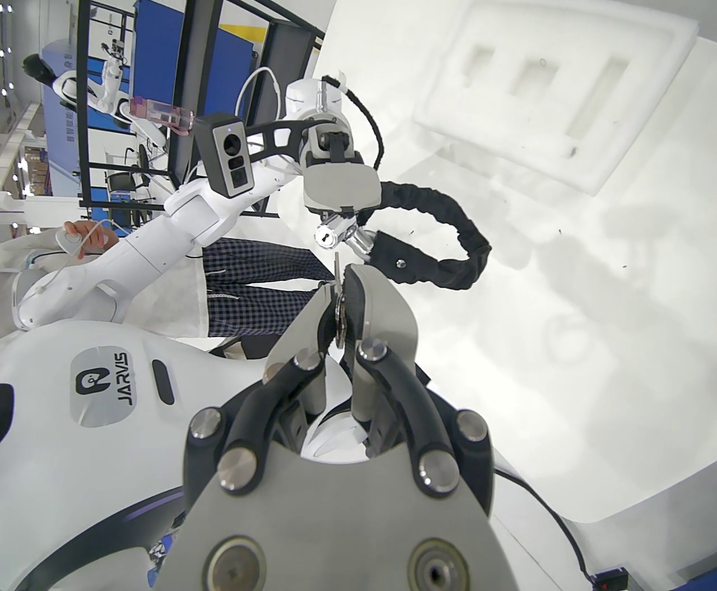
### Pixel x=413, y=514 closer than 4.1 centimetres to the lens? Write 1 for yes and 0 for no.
0

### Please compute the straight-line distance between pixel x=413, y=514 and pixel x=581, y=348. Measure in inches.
17.4 inches or so.

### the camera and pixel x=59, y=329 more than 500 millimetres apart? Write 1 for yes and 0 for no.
0

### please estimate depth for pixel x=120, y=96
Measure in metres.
The depth is 1.932 metres.

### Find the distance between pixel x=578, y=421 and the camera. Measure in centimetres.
Roughly 36.1 centimetres from the viewpoint.

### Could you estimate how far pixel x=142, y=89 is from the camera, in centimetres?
144.3 centimetres or so.

